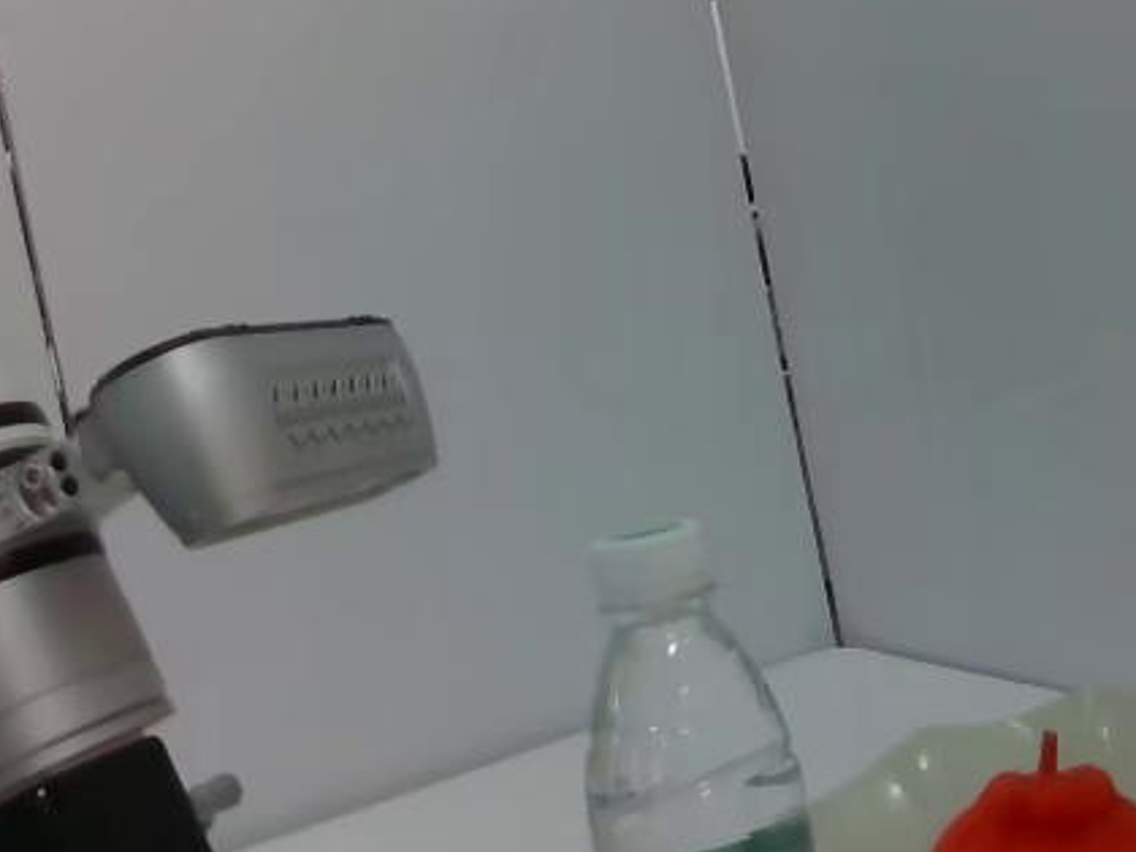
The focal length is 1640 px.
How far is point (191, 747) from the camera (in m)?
0.845
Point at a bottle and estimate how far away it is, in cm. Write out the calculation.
Pixel: (703, 755)
Opposite edges: (586, 760), (787, 727)
Span in the image = √((787 - 586)² + (760 - 727)²) = 204 px
True span ≈ 5.5 cm
Distance from the camera = focal length · true span / span in the image = 1640 · 5.5 / 204 = 44.2 cm
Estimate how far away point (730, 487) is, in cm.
100.1
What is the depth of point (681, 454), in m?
0.987
